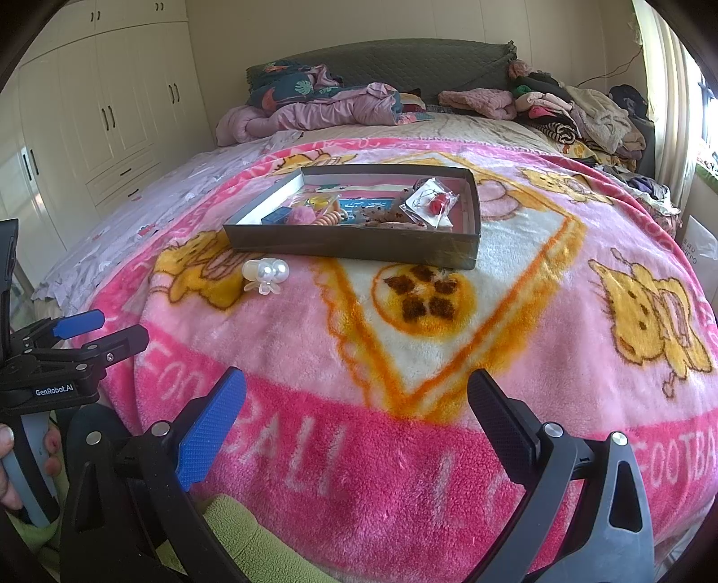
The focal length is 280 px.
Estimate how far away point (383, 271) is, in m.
0.263
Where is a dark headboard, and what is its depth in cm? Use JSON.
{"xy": [404, 63], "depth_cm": 143.4}
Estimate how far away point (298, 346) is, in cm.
21.6
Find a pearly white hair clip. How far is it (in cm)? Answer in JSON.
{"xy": [266, 275], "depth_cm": 24.6}
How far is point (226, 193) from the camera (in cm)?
52.7
